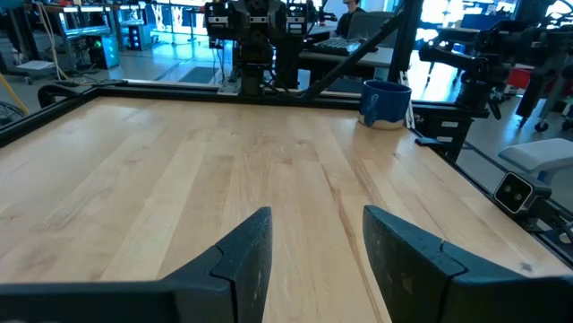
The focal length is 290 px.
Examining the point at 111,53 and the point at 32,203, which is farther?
the point at 111,53

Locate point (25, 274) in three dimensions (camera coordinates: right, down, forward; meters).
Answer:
(-0.222, 0.093, 0.242)

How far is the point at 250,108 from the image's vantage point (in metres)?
0.694

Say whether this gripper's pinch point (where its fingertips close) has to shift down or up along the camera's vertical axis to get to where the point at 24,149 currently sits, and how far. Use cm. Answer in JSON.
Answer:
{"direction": "up", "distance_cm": 4.3}

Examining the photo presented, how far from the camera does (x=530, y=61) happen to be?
23.97 inches

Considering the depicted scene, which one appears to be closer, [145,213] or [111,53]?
[145,213]

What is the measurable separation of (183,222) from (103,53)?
164.57 inches

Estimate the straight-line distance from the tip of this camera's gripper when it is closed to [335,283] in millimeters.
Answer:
175

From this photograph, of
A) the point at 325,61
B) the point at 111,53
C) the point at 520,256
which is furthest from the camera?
the point at 111,53

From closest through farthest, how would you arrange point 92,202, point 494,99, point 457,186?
point 92,202
point 457,186
point 494,99

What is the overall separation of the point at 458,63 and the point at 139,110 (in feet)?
2.636

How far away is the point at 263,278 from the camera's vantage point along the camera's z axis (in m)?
0.086

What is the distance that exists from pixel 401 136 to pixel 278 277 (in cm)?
45.5

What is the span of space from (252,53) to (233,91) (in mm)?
113

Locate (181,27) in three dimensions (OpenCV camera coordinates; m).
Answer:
(-1.662, -2.120, 4.444)

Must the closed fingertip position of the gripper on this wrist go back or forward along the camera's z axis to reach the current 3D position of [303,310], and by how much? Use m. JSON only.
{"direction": "forward", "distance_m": 0.122}

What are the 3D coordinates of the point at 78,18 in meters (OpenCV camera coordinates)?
(-2.618, -1.818, 3.564)

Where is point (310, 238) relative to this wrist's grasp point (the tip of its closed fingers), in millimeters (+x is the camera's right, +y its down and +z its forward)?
(13, 59, 199)

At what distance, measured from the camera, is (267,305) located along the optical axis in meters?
0.234

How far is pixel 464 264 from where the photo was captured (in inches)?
2.46

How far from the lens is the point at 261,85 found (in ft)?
2.435

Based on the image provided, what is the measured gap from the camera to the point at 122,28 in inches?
160.35

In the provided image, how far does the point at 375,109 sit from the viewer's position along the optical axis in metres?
0.613

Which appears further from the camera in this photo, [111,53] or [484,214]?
[111,53]

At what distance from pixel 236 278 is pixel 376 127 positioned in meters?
0.615

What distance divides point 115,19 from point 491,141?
15.532 feet

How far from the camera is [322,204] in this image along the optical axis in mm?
367
